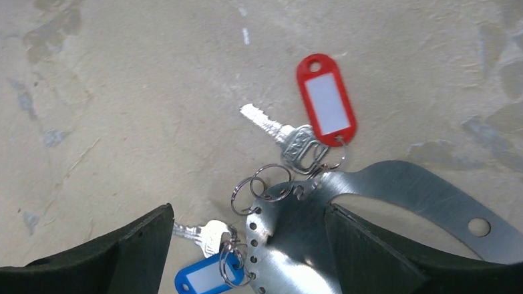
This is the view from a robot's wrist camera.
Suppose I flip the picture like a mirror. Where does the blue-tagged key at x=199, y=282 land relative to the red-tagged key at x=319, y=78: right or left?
right
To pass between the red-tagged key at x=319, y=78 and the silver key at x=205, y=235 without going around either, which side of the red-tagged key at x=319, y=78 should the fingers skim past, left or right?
left
